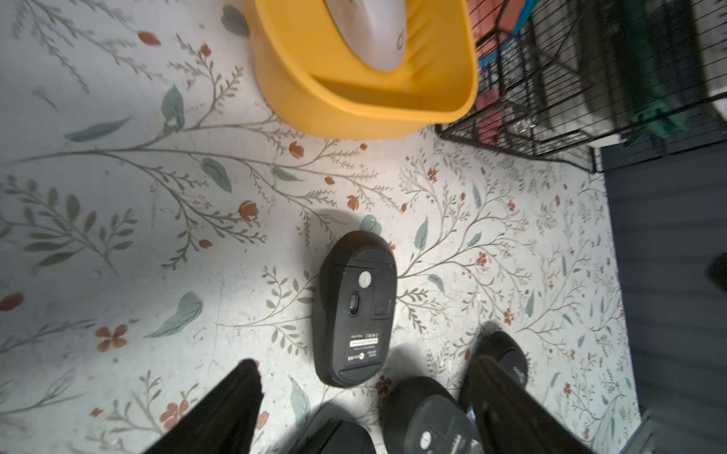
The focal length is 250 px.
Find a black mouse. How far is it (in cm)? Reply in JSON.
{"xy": [357, 278], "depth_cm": 16.1}
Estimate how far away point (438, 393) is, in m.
0.19
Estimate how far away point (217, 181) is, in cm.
15.5
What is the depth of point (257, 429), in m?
0.15
